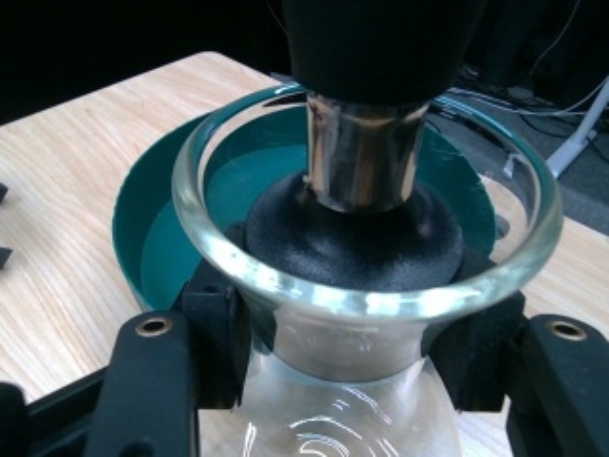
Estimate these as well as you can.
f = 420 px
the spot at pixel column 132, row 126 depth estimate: 51.5 centimetres.
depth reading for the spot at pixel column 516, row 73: 180.9 centimetres.
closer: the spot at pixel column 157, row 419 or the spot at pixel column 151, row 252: The spot at pixel column 157, row 419.
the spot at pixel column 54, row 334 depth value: 31.4 centimetres.
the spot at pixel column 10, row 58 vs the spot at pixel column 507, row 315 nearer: The spot at pixel column 507, row 315.
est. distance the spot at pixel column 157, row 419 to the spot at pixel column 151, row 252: 30.2 centimetres.
